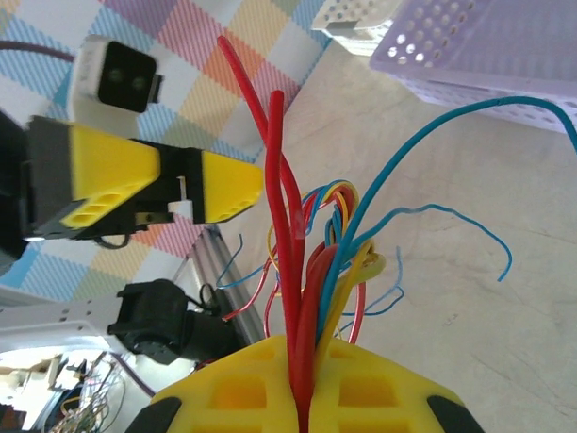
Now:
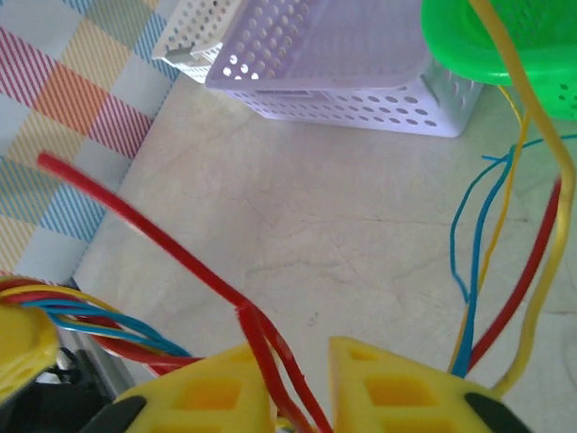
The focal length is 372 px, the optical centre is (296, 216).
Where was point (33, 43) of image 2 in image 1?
[208, 11]
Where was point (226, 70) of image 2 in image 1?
[392, 50]
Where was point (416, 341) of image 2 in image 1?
[572, 375]
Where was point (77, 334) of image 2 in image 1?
[218, 274]
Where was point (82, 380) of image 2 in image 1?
[221, 315]
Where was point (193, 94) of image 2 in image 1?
[344, 65]
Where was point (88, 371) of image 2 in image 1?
[226, 308]
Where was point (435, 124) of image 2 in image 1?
out of view
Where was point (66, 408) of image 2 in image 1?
[210, 336]
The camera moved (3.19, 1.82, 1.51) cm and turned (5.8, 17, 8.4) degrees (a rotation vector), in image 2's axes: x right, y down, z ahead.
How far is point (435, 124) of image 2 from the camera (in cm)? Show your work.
Match in image 1: out of view, so can't triangulate
Depth by eye: about 25.1 cm
